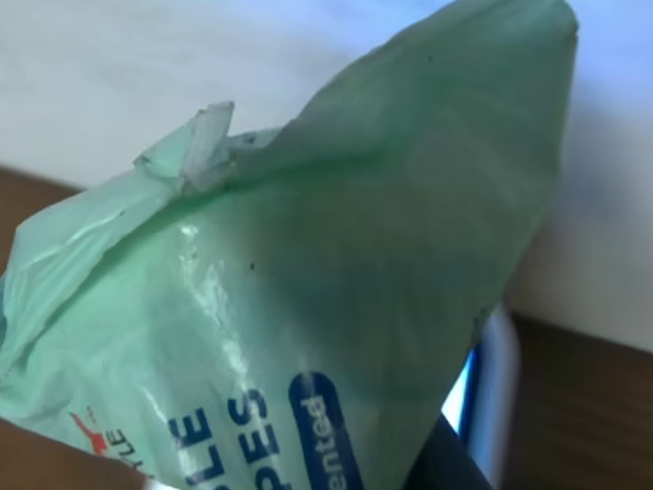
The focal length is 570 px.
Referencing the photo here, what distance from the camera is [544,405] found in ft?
0.762

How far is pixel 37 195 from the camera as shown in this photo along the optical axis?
10.71 inches

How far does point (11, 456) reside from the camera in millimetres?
210

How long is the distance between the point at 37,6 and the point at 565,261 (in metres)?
0.203

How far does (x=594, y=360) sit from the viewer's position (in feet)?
0.797

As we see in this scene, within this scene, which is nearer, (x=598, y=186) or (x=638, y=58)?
(x=638, y=58)

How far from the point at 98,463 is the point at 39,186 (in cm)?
14.0

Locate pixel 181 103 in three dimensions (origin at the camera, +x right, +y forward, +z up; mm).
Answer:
(-51, 197, 50)

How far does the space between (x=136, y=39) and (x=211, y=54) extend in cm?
2.6

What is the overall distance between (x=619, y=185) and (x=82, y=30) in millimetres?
177

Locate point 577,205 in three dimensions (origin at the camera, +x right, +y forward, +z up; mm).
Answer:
(81, 183, 13)

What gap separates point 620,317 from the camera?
0.226m

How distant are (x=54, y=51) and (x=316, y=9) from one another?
0.104 m

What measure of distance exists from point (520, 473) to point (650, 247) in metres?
0.098

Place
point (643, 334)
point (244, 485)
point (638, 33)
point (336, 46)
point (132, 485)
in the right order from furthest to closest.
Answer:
1. point (643, 334)
2. point (132, 485)
3. point (336, 46)
4. point (638, 33)
5. point (244, 485)

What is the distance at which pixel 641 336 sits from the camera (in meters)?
0.235

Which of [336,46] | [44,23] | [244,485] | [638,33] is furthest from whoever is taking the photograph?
[44,23]

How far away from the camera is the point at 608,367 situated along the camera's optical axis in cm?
24.2

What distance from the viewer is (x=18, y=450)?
0.694ft

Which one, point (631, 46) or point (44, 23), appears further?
point (44, 23)

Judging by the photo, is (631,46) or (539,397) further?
(539,397)

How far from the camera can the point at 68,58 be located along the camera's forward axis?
0.642 feet

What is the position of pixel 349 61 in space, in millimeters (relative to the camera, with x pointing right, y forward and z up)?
(7, 160, 52)
